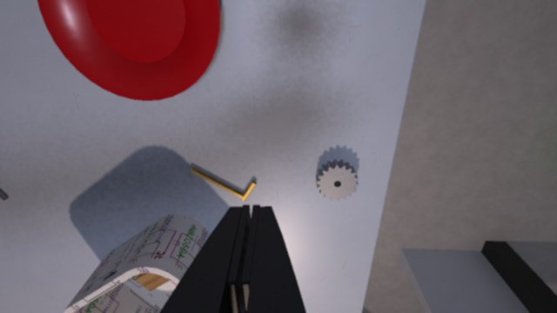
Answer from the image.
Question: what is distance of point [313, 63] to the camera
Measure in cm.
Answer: Approx. 28.1 cm.

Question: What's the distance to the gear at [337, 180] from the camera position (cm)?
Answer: Approx. 31.8 cm.

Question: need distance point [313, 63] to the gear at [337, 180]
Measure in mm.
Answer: Approx. 124 mm.

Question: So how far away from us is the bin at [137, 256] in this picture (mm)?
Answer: Approx. 309 mm.

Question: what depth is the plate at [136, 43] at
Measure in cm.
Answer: Approx. 27.4 cm.

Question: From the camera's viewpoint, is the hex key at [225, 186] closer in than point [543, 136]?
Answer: Yes.

